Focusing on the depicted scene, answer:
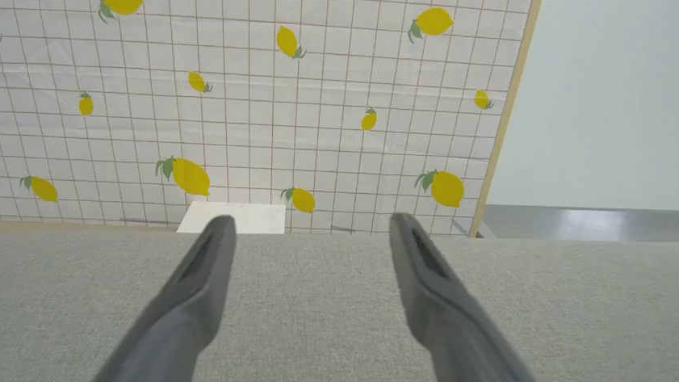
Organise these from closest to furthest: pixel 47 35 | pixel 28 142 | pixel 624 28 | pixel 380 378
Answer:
1. pixel 380 378
2. pixel 47 35
3. pixel 28 142
4. pixel 624 28

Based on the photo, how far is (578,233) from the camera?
1252 millimetres

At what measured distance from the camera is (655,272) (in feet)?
1.319

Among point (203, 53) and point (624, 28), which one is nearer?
point (203, 53)

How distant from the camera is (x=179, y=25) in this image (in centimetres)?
71.5

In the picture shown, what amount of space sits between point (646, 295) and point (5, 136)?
1.070 meters

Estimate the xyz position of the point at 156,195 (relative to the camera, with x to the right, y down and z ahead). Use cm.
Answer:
(-41.5, 0.7, 85.4)

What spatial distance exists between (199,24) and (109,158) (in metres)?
0.349

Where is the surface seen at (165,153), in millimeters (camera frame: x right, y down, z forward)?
(-373, -83, 815)

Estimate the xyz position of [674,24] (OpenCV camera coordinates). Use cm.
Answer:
(81.7, -40.7, 102.0)

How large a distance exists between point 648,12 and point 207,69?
104.5 cm

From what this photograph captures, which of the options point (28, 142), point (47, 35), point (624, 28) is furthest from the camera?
point (624, 28)

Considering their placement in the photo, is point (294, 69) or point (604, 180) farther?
point (604, 180)

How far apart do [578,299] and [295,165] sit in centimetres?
61.8

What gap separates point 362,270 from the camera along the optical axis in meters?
0.348

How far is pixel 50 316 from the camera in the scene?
0.835 feet

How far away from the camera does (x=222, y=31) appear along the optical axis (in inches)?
28.74

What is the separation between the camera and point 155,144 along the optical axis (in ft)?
2.640

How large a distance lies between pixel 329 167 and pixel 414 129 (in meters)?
0.198

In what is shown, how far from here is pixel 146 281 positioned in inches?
11.83

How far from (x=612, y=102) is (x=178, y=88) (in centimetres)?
108.1

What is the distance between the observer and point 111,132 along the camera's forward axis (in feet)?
2.566

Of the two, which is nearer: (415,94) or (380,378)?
(380,378)
